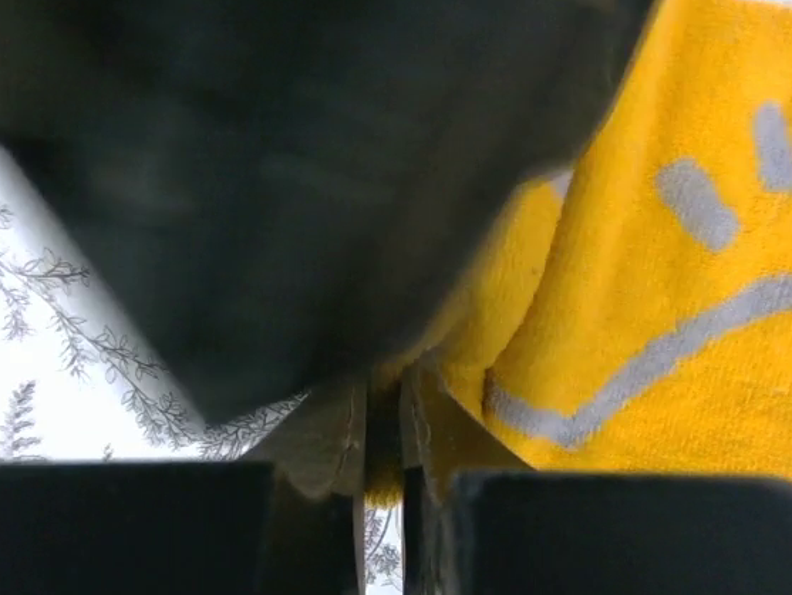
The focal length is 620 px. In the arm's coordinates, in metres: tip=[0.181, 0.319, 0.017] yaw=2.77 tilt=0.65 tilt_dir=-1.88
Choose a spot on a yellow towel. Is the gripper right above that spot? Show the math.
Yellow towel: pixel (684, 335)
Going straight down, the gripper lands at: (387, 351)
Error right in the image: about 0.070 m
Error up in the image: about 0.006 m
Image right, in the arm's axes = (cos(yaw), sin(yaw)) = (cos(2.77), sin(2.77)) = (-0.932, 0.363)
Image up, in the arm's axes = (-sin(yaw), cos(yaw)) = (-0.363, -0.932)
Move = error right * image right + error up * image up = 0.070 * (-0.932, 0.363) + 0.006 * (-0.363, -0.932) = (-0.067, 0.020) m
New position = tip + move = (0.181, 0.319) + (-0.067, 0.020) = (0.114, 0.339) m
Length of the move = sqrt((-0.067)^2 + 0.020^2) = 0.070 m
Lined up (within 0.02 m)? 0.070 >= 0.02, so no
